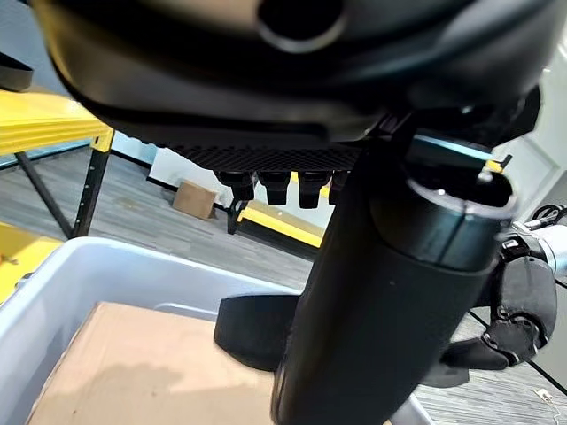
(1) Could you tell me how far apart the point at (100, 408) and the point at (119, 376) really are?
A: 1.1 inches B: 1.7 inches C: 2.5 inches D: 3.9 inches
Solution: B: 1.7 inches
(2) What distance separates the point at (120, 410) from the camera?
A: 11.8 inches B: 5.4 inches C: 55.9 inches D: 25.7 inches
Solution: A: 11.8 inches
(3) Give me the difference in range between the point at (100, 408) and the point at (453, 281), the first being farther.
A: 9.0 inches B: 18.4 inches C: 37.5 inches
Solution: A: 9.0 inches
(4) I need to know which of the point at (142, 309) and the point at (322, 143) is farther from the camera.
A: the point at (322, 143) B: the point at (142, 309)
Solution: B: the point at (142, 309)
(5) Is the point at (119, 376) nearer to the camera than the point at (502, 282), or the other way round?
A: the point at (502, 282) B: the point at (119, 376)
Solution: A: the point at (502, 282)
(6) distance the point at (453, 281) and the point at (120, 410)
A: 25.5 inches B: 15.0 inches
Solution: B: 15.0 inches
